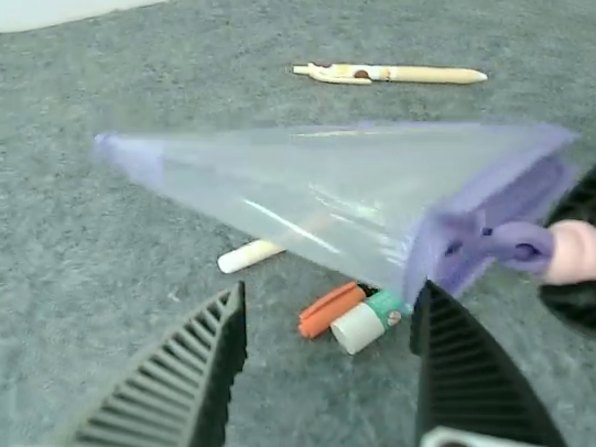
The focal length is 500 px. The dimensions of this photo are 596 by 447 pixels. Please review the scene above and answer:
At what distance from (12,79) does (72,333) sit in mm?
229

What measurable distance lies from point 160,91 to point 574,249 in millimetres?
333

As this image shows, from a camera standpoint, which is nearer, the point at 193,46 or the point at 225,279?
the point at 225,279

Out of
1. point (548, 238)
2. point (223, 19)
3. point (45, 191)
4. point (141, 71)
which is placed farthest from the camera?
point (223, 19)

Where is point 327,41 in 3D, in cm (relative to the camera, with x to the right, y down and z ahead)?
(2.4, -15.0, 41.0)

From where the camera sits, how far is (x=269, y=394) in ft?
0.85

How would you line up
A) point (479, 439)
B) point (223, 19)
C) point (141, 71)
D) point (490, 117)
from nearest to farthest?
point (479, 439), point (490, 117), point (141, 71), point (223, 19)

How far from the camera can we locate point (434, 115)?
365 mm

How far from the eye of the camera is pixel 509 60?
15.56 inches

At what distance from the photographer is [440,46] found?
15.95 inches

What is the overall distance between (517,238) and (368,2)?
0.38m

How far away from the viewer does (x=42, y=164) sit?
0.34 meters

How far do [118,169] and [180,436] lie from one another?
289 millimetres

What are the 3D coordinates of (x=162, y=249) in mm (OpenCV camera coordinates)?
(-84, 16, 306)

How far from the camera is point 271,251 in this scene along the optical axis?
0.975 feet

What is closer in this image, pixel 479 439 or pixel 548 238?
pixel 479 439

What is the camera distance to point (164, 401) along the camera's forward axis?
0.09 metres

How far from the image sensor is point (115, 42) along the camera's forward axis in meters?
0.41

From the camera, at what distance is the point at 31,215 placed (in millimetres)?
319

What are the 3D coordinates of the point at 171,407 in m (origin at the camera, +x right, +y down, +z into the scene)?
(-0.022, 0.031, 0.085)

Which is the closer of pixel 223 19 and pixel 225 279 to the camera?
pixel 225 279

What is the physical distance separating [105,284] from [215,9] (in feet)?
0.88

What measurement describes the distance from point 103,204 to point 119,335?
0.09 metres
